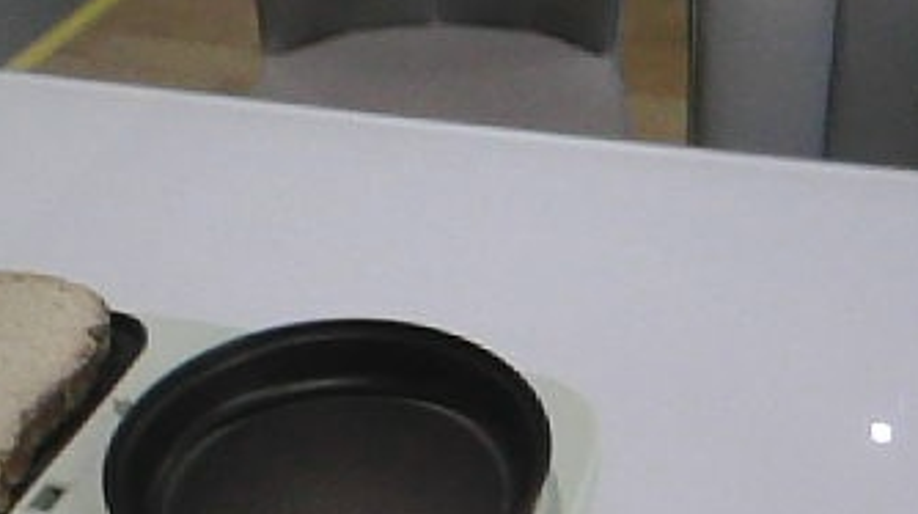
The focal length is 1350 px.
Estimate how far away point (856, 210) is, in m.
0.782
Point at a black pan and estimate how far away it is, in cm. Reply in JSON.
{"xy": [322, 479], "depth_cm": 51.8}
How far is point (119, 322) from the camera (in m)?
0.595
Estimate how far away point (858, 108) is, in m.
1.246
